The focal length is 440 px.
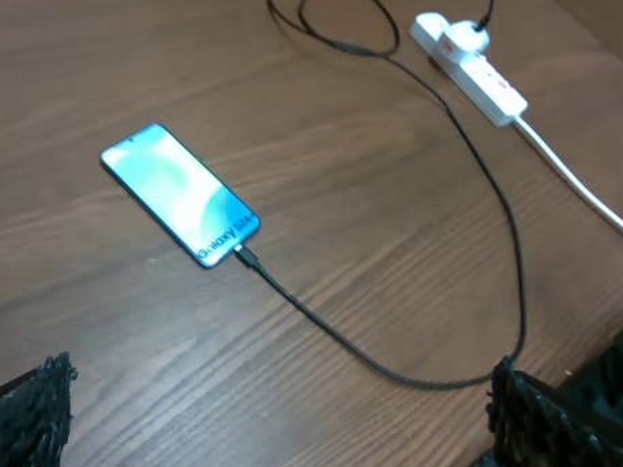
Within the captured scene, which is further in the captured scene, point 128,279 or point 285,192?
point 285,192

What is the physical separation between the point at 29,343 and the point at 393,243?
34.8 centimetres

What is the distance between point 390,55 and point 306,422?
1.673 ft

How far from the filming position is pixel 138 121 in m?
0.457

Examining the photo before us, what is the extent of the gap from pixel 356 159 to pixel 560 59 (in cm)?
50.0

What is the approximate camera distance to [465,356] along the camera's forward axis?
43.9cm

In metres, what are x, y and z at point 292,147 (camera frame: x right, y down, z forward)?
(-0.022, -0.097, 0.501)

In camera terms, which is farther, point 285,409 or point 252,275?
point 252,275

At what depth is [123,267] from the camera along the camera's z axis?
1.239 ft

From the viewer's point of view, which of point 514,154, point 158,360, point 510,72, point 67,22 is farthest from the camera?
point 510,72

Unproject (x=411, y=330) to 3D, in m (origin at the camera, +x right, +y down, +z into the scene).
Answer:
(0.095, 0.093, 0.434)

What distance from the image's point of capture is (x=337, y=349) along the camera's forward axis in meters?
0.402

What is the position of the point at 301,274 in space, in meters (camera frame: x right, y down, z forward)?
(-0.010, 0.039, 0.428)

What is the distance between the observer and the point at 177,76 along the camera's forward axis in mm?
503

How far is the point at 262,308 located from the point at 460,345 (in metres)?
0.200

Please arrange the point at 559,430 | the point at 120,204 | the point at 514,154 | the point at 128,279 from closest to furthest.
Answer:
1. the point at 559,430
2. the point at 128,279
3. the point at 120,204
4. the point at 514,154

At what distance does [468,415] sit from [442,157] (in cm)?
30.6

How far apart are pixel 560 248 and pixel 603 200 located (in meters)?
0.134

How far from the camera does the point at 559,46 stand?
79.7 cm

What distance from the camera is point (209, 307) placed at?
0.385 metres

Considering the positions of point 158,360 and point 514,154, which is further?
point 514,154

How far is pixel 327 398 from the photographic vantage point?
1.242ft

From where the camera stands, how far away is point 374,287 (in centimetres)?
44.5
